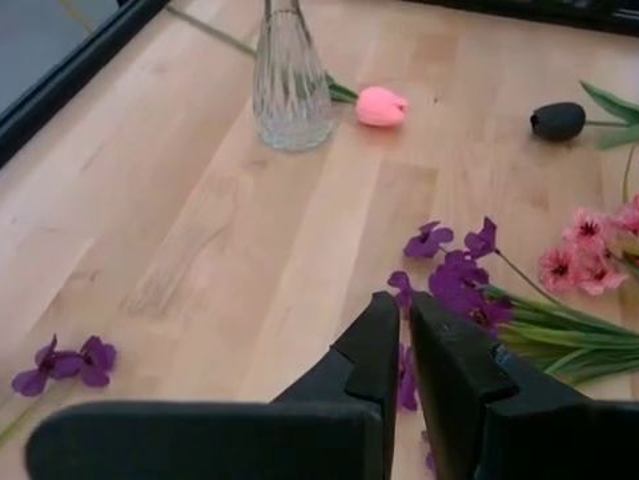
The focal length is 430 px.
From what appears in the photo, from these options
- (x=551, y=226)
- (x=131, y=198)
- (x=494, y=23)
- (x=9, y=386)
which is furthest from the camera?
(x=494, y=23)

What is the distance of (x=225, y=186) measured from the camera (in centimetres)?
35.7

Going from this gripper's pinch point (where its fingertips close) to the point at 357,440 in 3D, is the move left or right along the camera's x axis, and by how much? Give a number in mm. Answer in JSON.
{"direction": "left", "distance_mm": 18}

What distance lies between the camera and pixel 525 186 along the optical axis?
1.132 ft

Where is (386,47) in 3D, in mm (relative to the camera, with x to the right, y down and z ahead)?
(74, -211, 468)

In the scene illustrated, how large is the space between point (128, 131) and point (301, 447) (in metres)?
0.42

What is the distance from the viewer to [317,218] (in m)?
0.33

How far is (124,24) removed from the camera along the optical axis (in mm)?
480

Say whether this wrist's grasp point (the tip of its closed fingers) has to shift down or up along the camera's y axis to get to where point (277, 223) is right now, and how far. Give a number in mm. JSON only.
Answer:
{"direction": "up", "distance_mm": 33}

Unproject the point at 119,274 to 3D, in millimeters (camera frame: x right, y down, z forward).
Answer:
(-137, 24, 311)

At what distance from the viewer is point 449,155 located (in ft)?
1.21

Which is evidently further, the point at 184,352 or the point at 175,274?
the point at 175,274

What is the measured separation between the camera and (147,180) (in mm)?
363

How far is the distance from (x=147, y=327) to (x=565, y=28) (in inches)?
21.45

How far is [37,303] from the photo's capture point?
0.986ft

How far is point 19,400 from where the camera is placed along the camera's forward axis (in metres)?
0.26

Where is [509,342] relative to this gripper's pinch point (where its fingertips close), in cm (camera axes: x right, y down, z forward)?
(9.3, 4.1, 14.1)

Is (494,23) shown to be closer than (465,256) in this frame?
No

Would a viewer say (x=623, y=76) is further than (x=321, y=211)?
Yes

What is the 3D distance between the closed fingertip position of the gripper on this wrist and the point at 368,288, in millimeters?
189

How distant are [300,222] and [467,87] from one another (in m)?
0.23

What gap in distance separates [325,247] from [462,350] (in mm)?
248

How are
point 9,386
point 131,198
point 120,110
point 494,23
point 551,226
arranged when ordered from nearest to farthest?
point 9,386 → point 551,226 → point 131,198 → point 120,110 → point 494,23

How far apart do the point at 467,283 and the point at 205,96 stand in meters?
0.31

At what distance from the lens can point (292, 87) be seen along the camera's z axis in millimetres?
344

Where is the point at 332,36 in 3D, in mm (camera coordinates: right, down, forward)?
(15, -226, 483)

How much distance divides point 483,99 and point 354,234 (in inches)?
8.29
